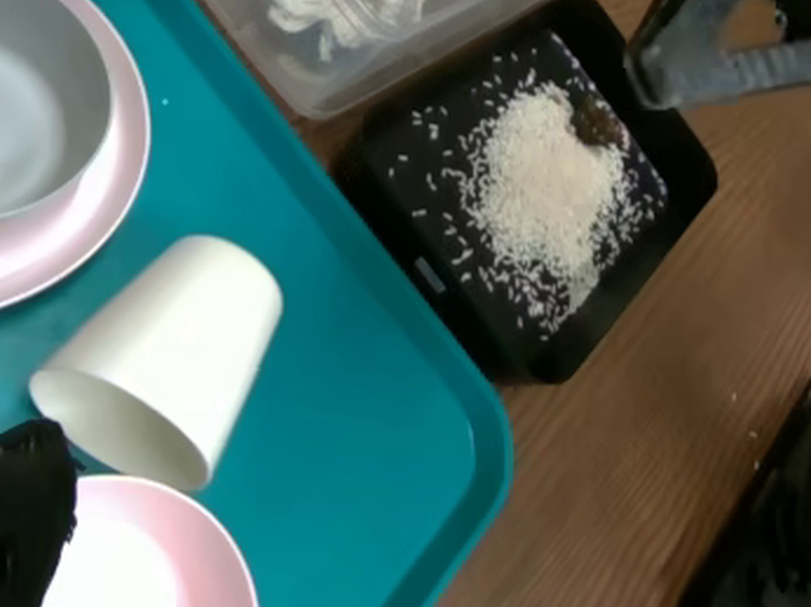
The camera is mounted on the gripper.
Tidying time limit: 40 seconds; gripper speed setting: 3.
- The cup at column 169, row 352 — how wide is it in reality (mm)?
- 66mm.
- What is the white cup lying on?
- The white cup is lying on a teal tray.
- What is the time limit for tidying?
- The time limit for tidying is 40 seconds.
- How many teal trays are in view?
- One teal tray
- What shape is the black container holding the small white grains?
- Square with rounded corners
